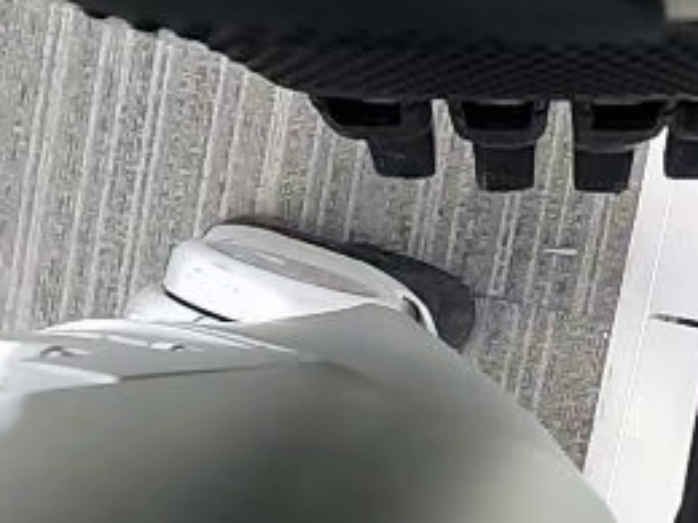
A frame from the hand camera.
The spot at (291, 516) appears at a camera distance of 7.9 centimeters.
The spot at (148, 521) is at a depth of 8.2 centimeters.
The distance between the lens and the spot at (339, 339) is 10.8 centimeters.
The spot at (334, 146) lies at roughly 64.6 centimeters from the camera.
